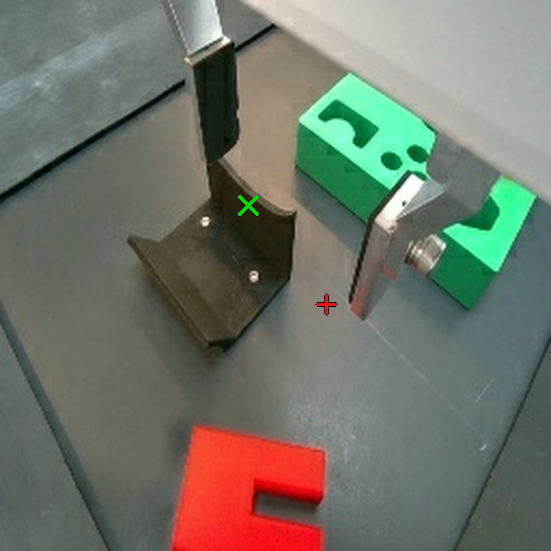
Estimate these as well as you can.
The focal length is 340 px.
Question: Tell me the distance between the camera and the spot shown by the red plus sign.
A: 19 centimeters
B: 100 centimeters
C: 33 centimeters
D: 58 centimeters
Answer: C

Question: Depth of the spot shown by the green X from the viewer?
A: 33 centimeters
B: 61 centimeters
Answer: A

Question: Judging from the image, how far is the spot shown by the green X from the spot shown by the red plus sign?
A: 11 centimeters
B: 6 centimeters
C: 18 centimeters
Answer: A

